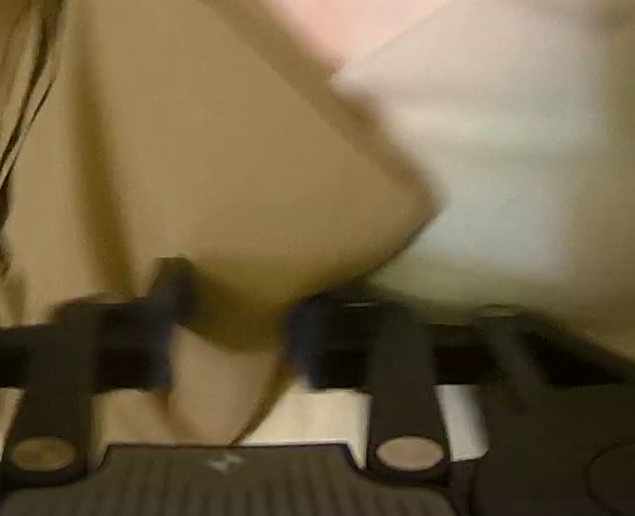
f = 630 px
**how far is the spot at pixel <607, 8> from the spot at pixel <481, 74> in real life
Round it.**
3 centimetres.

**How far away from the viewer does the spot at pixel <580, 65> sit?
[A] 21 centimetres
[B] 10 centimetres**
[B]

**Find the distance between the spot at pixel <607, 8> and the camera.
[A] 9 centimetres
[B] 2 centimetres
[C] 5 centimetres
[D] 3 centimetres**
[A]

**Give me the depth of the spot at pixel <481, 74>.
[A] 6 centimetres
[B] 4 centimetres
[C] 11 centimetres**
[C]

